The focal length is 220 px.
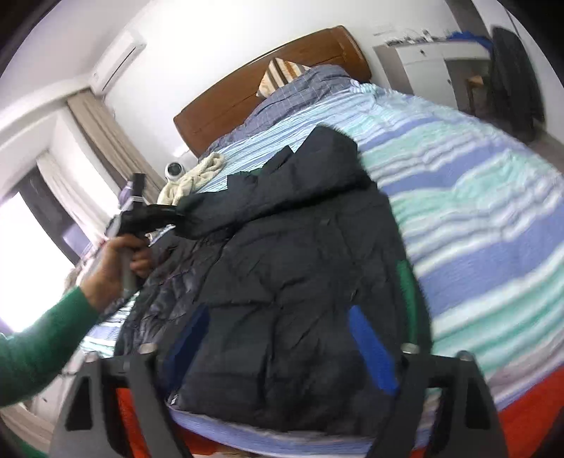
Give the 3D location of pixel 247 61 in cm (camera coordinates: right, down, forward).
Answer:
(-27.3, -163.2, 140.6)

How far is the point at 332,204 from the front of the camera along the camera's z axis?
30.1 centimetres

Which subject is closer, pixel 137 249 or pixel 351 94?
pixel 137 249

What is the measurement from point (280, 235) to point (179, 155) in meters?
2.356

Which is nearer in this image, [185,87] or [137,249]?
[137,249]

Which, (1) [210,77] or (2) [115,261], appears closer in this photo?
(2) [115,261]

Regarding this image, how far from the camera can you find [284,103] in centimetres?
131.9

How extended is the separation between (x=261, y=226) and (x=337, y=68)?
161.2 centimetres

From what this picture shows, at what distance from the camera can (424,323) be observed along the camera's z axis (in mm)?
132

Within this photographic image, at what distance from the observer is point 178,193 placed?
909mm

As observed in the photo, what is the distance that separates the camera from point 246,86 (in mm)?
1486

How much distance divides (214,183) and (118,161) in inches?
74.15

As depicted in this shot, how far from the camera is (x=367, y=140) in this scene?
1.440 ft

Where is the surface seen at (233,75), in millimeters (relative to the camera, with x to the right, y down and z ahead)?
(-386, -1467, 1433)

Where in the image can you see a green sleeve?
(42, 338)

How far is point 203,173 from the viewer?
105.6 centimetres

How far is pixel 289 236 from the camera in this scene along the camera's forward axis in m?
0.287

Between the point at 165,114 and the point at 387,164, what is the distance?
2.372 meters
